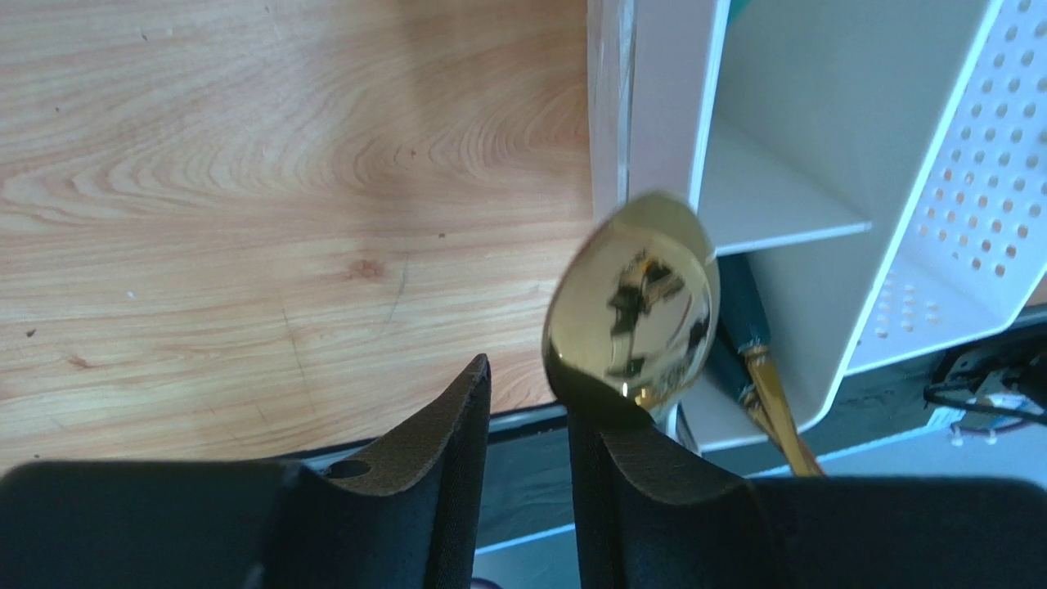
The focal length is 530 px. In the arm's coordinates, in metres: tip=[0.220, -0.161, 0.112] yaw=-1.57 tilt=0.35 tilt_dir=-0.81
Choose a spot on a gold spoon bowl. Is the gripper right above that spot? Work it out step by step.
Gold spoon bowl: pixel (636, 314)
Where the gripper would land: (468, 202)
Gap right in the image ≈ 0.006 m
Gap up in the image ≈ 0.051 m, ignoring height (the point only appears below the landing spot because of the viewpoint)
Image right, in the arm's axes = (cos(yaw), sin(yaw)) = (cos(-1.57), sin(-1.57)) = (0.001, -1.000)
Image up, in the arm's axes = (-sin(yaw), cos(yaw)) = (1.000, 0.001)
Move = gap right × image right + gap up × image up = 0.006 × (0.001, -1.000) + 0.051 × (1.000, 0.001) = (0.051, -0.006) m
Goal = tip + move = (0.220, -0.161) + (0.051, -0.006) = (0.271, -0.167) m
Distance to move = √(0.051² + (-0.006)²) = 0.051 m
Lined up (within 0.02 m)? 0.051 ≥ 0.02, so no
